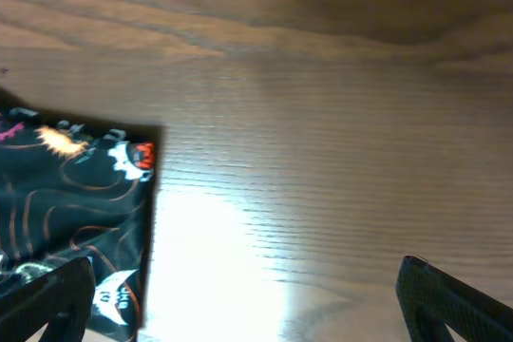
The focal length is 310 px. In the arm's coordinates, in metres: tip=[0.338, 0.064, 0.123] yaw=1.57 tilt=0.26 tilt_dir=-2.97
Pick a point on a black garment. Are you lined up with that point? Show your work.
Black garment: pixel (47, 185)
Where the gripper would land: (252, 185)
Gap right in the image ≈ -0.146 m
Gap up in the image ≈ 0.002 m
Image right, in the arm's axes = (cos(yaw), sin(yaw)) = (cos(1.57), sin(1.57)) = (0.001, 1.000)
Image up, in the arm's axes = (-sin(yaw), cos(yaw)) = (-1.000, 0.001)
Move = gap right × image right + gap up × image up = -0.146 × (0.001, 1.000) + 0.002 × (-1.000, 0.001) = (-0.002, -0.146) m
Target = tip + move = (0.338, 0.064) + (-0.002, -0.146) = (0.336, -0.082) m
Length of the move = √((-0.002)² + (-0.146)²) = 0.146 m
Lined up (within 0.02 m)? 0.146 ≥ 0.02, so no
